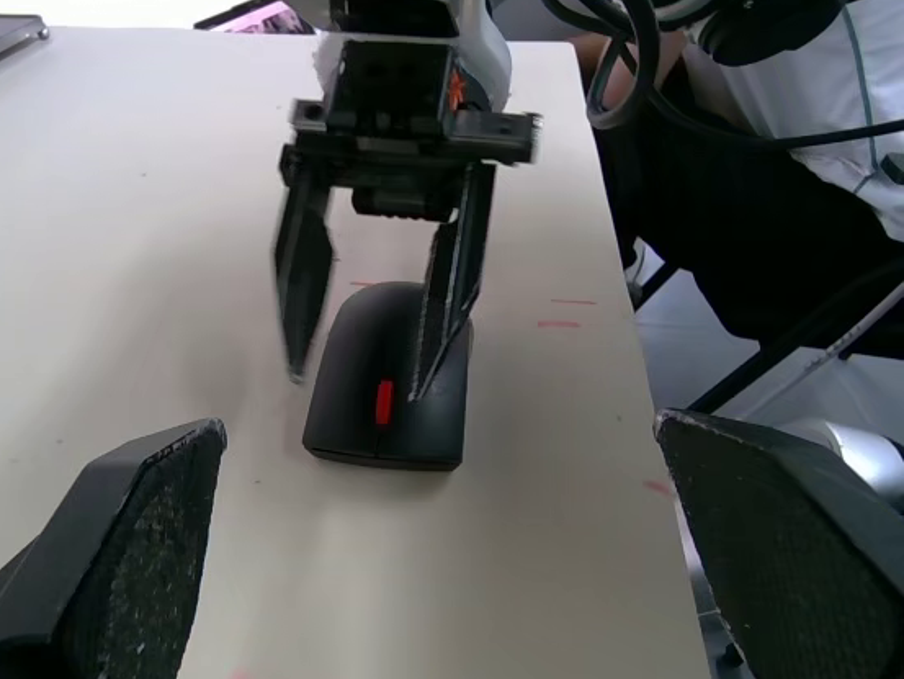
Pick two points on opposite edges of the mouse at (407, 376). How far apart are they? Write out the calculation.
True size ~ 6.0 cm
Edge pixels: (319, 366), (466, 383)
Size in the image = sqrt((466 - 319)**2 + (383 - 366)**2) = 148 px
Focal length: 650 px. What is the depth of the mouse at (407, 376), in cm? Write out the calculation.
Depth = focal length * true size / size in the image = 650 * 6.0 / 148 = 26.4 cm
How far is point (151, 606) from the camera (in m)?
0.073
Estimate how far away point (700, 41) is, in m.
0.312
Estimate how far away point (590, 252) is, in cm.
35.5
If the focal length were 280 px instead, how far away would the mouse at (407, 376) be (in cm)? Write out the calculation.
Depth = focal length * true size / size in the image = 280 * 6.0 / 148 = 11.4 cm
